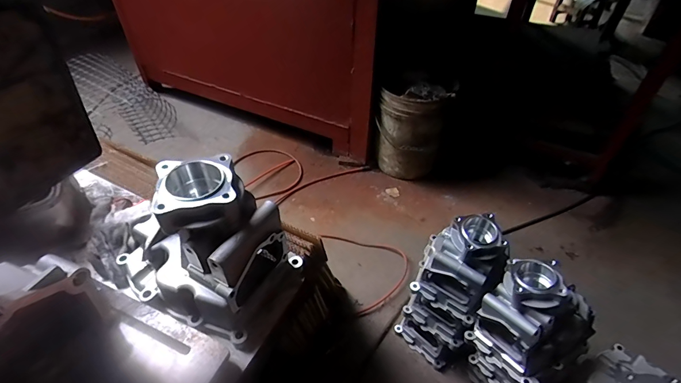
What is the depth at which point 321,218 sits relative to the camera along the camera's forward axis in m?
1.374

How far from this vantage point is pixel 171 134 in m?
1.685

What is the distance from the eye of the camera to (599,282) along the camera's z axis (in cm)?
131.0

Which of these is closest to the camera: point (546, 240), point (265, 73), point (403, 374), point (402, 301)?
point (403, 374)

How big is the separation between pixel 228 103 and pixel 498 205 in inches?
51.82

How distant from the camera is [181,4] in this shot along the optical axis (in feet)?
4.977

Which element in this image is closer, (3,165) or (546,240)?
(3,165)

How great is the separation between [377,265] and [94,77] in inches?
56.45

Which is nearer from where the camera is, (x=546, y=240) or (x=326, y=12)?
(x=326, y=12)

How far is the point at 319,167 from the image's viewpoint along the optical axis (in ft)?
5.209

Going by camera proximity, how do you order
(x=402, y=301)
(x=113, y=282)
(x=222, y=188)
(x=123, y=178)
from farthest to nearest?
(x=402, y=301), (x=123, y=178), (x=113, y=282), (x=222, y=188)

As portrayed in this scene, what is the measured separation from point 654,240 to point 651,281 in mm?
216

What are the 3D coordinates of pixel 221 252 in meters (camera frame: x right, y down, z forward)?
(-0.139, 0.072, 0.421)

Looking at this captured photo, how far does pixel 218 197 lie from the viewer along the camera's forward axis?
1.369 ft

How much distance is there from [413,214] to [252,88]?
2.961ft

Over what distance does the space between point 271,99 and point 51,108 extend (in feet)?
4.752

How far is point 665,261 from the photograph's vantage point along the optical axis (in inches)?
50.23

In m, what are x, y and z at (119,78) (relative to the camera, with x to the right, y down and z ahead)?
(-0.990, -0.508, 1.620)

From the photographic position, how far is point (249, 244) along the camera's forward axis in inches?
18.23

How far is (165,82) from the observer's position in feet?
5.947

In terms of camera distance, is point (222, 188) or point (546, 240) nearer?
point (222, 188)

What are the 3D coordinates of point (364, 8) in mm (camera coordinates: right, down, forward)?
(75, -566, 1117)

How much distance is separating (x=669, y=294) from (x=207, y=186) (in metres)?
1.527
